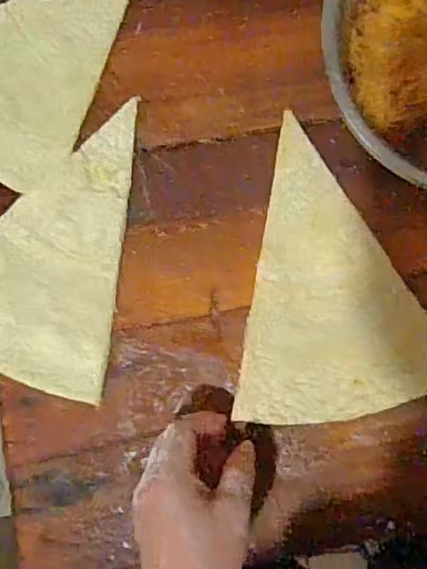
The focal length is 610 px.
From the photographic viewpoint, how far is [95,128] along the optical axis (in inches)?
20.89

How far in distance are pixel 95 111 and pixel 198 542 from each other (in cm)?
35.2

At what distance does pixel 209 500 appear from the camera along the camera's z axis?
0.409 m

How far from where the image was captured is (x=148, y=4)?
1.744ft

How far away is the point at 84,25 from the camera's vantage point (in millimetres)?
534

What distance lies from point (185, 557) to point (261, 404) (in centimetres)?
14.3

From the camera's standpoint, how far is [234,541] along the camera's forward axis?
0.400 meters

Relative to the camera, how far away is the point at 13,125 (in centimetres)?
53.9

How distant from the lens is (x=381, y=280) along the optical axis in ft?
1.628

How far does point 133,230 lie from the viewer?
1.717ft

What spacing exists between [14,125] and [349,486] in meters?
0.415

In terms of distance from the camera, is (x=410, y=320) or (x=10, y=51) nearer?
(x=410, y=320)

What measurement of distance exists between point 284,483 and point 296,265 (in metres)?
0.177

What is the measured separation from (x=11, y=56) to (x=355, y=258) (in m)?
0.348

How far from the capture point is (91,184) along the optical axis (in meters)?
0.526

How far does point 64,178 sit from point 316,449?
1.022 ft

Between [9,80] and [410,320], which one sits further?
[9,80]

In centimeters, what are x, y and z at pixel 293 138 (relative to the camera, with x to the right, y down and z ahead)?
(6.8, -12.4, 50.9)

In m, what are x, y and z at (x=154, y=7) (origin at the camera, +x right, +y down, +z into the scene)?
(-0.052, -0.245, 0.532)

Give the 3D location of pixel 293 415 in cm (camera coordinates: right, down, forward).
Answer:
(6.6, 10.7, 50.4)
